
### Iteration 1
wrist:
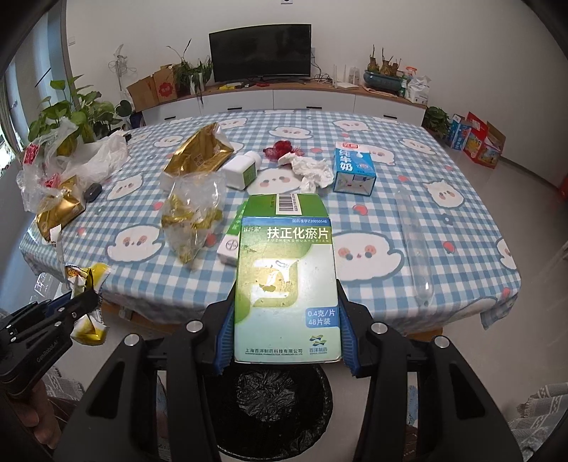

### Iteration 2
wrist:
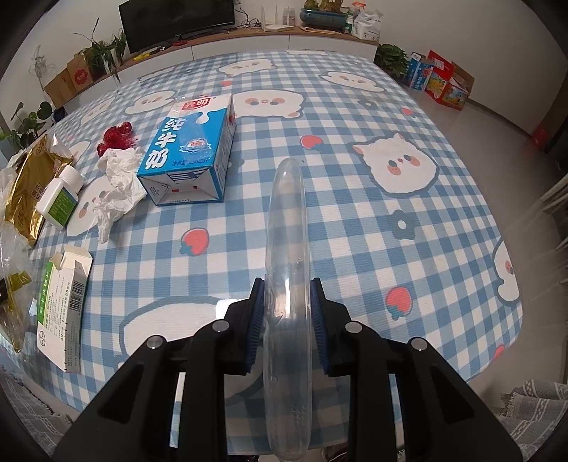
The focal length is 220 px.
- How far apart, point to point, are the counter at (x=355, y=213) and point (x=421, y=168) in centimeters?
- 11.5 centimetres
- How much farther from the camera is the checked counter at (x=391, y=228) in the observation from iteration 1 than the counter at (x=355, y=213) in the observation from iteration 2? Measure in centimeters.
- 13.0 centimetres
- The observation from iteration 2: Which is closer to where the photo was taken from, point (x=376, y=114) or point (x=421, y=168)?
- Point (x=421, y=168)
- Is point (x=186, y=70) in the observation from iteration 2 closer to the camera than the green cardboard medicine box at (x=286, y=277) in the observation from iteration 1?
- No
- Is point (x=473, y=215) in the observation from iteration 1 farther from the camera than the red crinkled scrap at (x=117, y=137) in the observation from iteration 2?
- Yes
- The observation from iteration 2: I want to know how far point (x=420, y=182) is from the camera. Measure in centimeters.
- 19.4 centimetres
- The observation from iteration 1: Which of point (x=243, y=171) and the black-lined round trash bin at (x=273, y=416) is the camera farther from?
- The black-lined round trash bin at (x=273, y=416)
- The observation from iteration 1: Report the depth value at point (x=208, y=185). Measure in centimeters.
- 27.0 centimetres
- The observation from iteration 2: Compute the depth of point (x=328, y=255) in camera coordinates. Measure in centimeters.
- 15.5 centimetres
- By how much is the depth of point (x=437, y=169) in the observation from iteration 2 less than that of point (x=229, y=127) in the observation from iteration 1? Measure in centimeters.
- 32.7 centimetres
